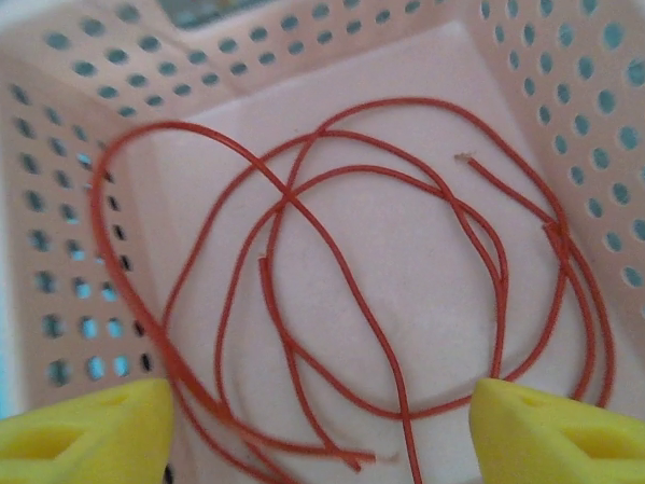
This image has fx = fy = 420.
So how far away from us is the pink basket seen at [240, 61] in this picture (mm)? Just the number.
199

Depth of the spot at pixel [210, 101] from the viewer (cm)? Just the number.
21.5

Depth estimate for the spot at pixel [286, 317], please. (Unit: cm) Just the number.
19.2

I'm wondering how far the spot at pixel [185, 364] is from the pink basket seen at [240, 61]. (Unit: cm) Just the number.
14.3

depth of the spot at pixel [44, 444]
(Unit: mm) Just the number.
72

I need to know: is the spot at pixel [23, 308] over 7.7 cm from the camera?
yes

